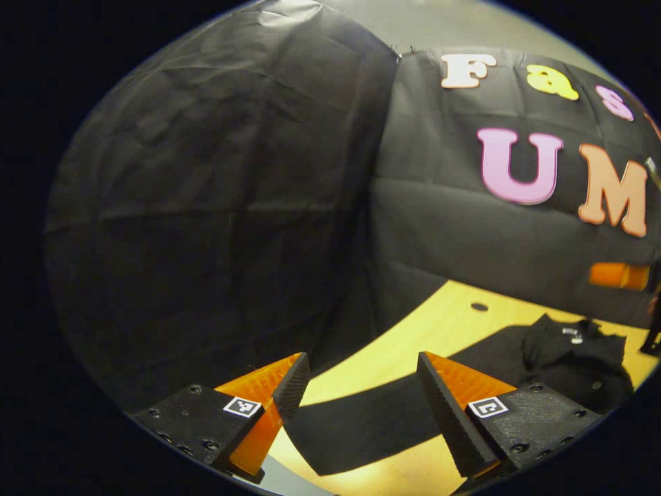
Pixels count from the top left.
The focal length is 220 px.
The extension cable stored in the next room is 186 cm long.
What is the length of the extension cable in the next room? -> The extension cable is 186 cm long.
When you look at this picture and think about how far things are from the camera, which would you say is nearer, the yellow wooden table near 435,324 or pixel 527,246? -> I'd say the yellow wooden table near 435,324.
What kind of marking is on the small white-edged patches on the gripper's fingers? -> Black-and-white square marker patterns
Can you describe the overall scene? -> A gripper with two black and orange fingers reaches over a yellow surface with a black strip across it. Wrinkled black sheeting hangs behind, with colorful letters attached at the upper right. A crumpled-looking black item and an orange object are toward the right side.
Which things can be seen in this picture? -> Gripper fingers, yellow surface, black sheeting, colorful letters, dark crumpled item, orange object
